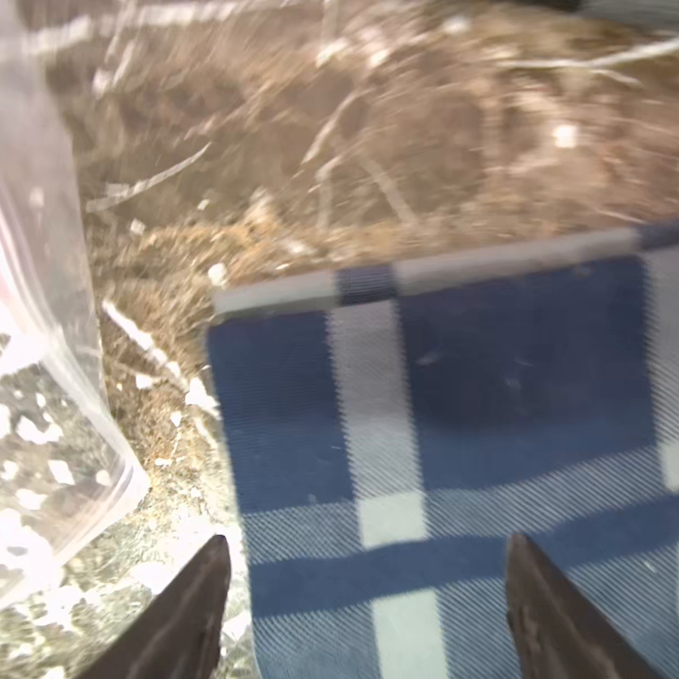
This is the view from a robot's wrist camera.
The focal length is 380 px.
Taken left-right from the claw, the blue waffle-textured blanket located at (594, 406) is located 4.3 in right.
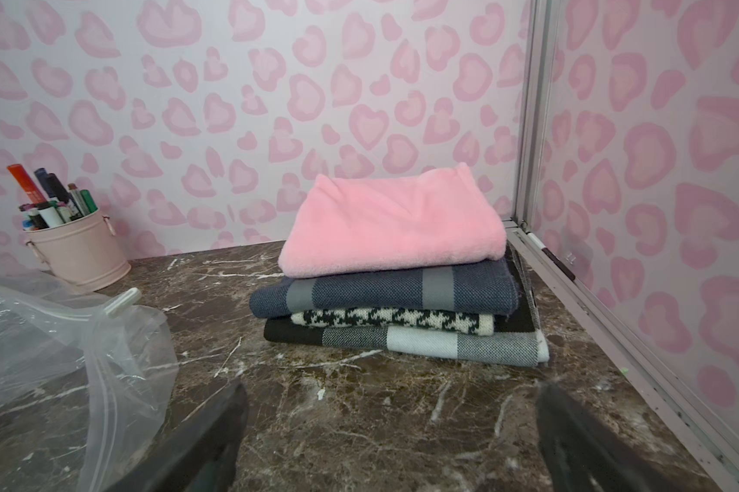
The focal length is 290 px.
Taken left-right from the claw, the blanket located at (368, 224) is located 1.0 in left.
